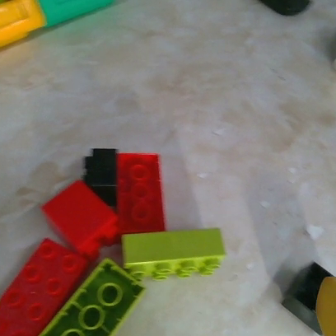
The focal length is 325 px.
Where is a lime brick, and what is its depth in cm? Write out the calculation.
Pixel: (174, 251)
Opposite edges: (123, 258), (224, 250)
Span in pixels = √((224 − 123)² + (258 − 250)²) = 101 px
Real span ≈ 6.3 cm
Distance from the camera = focal length × real span / span in pixels = 325 × 6.3 / 101 = 20.3 cm
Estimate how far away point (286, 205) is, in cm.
26.4
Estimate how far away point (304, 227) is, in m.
0.25
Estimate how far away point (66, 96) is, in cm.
30.2
